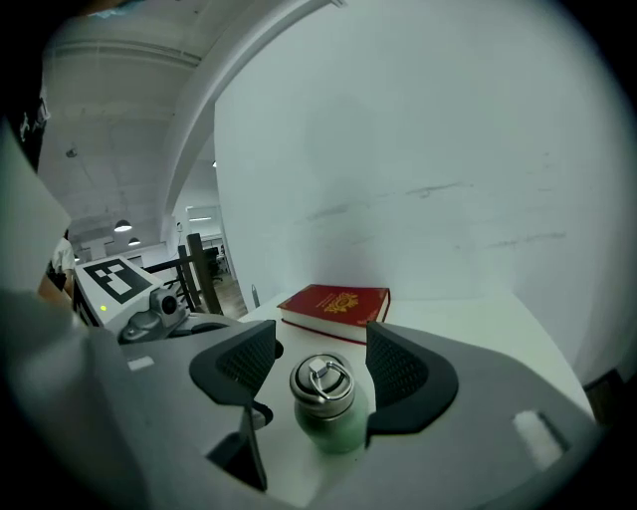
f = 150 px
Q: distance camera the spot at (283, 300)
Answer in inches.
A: Roughly 22.2 inches
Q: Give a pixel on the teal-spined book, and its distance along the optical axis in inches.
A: Teal-spined book not found
